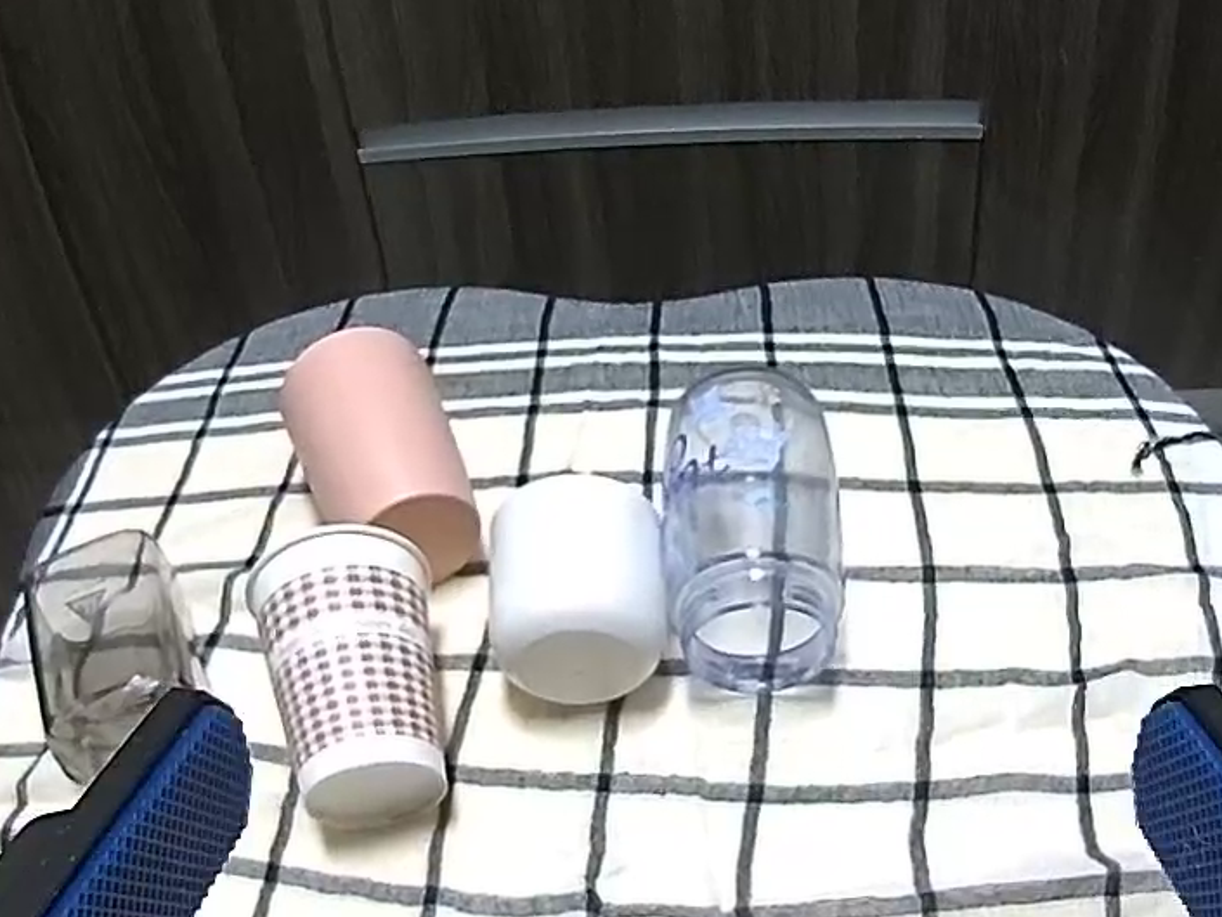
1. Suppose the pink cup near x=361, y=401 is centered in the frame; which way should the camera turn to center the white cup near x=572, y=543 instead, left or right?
Right.
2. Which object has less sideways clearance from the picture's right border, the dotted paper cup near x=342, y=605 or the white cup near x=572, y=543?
The white cup.
